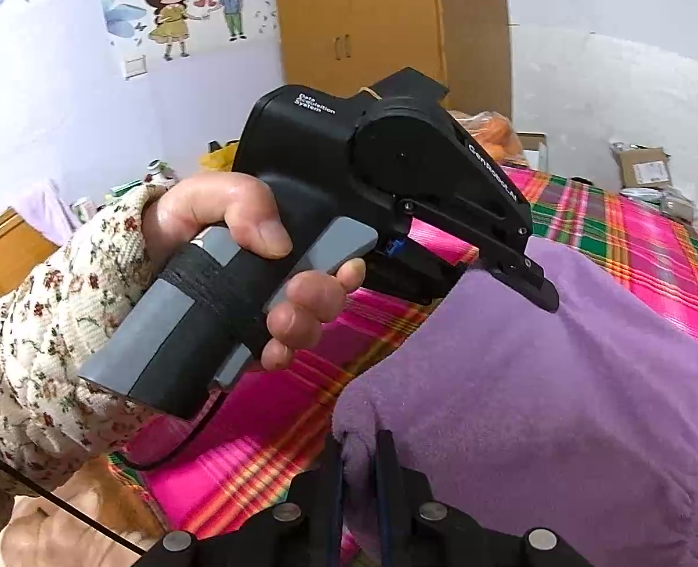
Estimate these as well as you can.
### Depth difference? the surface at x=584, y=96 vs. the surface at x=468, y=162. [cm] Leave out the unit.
94.7

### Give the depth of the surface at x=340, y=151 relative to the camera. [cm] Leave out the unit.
10.9

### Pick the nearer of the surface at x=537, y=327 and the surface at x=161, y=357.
surface at x=161, y=357

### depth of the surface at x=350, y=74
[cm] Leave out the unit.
118.8

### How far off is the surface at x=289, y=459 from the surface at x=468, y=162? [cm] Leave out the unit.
16.1

